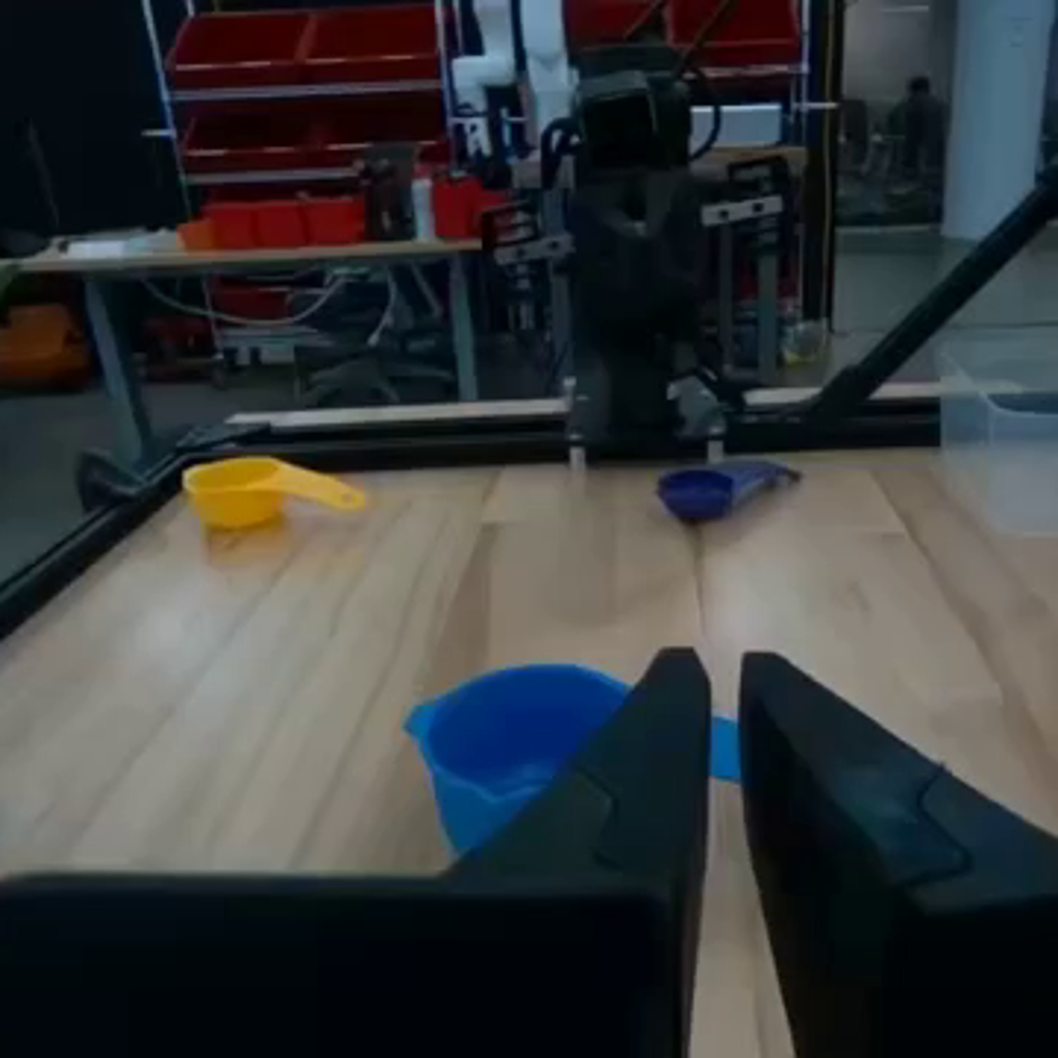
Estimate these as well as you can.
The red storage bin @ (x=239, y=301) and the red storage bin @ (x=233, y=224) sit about thirty-six inches from each other.
